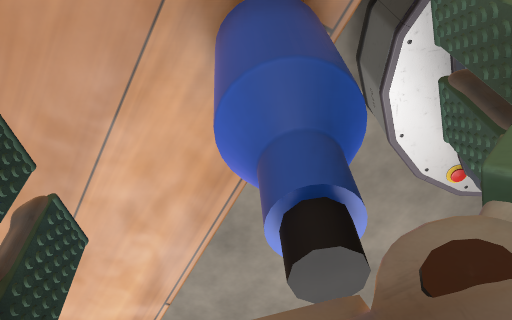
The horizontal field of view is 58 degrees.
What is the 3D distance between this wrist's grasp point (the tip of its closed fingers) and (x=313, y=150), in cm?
2.4

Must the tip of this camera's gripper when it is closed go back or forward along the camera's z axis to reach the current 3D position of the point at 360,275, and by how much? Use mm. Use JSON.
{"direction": "back", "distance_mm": 18}

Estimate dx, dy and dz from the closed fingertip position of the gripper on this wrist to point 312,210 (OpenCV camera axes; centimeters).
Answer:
(2.1, 2.3, -1.2)

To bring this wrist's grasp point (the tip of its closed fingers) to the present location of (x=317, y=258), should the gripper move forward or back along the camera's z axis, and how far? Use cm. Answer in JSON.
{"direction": "back", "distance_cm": 2.2}

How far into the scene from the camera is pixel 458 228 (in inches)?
1.70

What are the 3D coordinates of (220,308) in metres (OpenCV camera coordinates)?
(-0.121, 0.506, 1.589)

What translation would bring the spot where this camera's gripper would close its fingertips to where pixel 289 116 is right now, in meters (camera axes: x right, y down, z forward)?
(0.017, -0.003, 0.014)

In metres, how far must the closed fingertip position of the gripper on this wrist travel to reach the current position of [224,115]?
0.031

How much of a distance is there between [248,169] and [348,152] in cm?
3.3

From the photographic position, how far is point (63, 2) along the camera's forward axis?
216 millimetres

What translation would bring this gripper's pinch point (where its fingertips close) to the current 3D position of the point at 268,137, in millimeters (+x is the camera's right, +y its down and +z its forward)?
(10, 3, 14)

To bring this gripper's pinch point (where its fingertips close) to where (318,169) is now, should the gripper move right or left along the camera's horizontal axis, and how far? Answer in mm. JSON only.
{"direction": "right", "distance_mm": 23}

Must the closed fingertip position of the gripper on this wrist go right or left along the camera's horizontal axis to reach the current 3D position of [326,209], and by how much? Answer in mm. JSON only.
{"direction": "right", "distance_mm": 24}

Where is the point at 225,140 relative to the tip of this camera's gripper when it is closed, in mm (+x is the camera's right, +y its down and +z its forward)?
(-4, 4, 32)

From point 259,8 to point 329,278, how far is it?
5.18 inches

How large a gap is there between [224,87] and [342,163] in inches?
2.13

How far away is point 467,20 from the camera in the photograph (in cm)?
9.5

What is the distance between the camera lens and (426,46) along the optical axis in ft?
2.746

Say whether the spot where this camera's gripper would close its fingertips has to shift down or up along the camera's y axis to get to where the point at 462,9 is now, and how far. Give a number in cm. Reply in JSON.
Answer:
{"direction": "up", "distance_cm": 2.1}
